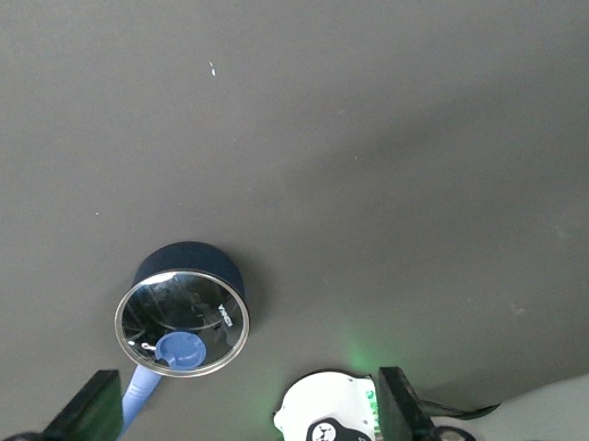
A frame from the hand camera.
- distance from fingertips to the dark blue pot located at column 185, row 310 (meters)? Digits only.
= 0.411
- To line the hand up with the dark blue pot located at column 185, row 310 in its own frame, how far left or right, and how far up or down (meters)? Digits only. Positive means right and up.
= (-0.108, -0.075)
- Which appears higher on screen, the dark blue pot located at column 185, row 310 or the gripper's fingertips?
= the dark blue pot located at column 185, row 310
